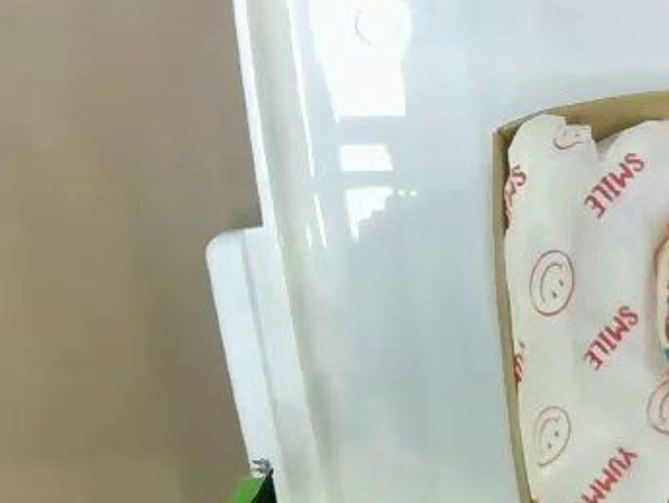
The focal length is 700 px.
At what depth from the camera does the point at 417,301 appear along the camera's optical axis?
0.650 feet

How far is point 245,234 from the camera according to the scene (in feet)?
0.586

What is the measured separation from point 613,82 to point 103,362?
0.576 feet

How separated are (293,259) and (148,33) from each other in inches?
3.13

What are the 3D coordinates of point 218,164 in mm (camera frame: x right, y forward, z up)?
(-34, 202, 25)

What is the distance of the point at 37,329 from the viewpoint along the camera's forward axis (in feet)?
0.713

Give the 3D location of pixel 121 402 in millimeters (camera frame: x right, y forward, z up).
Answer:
(-70, 218, -48)

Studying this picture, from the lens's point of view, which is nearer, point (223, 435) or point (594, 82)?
point (594, 82)

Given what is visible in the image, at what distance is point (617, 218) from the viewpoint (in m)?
0.189

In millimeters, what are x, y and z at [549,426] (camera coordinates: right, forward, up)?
(62, 192, -50)

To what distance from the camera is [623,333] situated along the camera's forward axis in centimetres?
19.4

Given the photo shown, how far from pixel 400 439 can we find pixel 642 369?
0.077 meters

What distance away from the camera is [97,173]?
8.12 inches

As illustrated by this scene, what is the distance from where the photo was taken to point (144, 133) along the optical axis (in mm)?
203

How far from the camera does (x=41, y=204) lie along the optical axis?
8.27 inches

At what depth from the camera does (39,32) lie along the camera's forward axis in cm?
20.1

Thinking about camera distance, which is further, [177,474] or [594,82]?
[177,474]

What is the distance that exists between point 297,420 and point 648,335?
4.15 inches

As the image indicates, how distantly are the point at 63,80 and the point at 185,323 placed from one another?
84mm

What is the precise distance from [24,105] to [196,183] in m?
0.064

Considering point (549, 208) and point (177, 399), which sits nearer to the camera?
point (549, 208)
